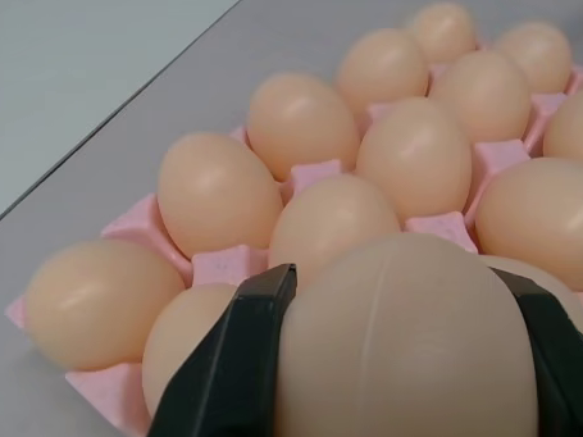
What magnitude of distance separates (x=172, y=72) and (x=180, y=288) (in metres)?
0.188

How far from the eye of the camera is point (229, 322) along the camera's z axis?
72 millimetres

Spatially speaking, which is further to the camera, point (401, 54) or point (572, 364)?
point (401, 54)

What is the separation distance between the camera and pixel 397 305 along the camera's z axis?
0.065m

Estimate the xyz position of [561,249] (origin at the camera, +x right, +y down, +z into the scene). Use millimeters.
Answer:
(70, 8, 124)

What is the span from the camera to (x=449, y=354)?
0.061 metres

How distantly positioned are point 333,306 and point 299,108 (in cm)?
12.0

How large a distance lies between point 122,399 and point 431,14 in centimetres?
20.5

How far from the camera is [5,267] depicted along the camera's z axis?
194 mm

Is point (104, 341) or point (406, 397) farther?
point (104, 341)

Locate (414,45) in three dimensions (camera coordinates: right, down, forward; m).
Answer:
(0.051, -0.072, 0.210)

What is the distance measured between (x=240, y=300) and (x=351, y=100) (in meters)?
0.141

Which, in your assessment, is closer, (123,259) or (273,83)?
(123,259)

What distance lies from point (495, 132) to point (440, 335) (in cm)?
13.1

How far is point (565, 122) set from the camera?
0.160m

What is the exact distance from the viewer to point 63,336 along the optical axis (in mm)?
126

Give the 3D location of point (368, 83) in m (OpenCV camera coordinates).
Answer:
(0.030, -0.052, 0.199)

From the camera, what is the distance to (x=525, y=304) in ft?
0.240

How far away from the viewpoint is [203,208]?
0.153 metres

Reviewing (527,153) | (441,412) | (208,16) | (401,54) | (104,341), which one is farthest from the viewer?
(208,16)

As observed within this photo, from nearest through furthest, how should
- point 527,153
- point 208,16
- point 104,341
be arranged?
1. point 104,341
2. point 527,153
3. point 208,16

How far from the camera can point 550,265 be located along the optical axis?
0.413 feet

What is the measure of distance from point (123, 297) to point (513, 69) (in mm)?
156
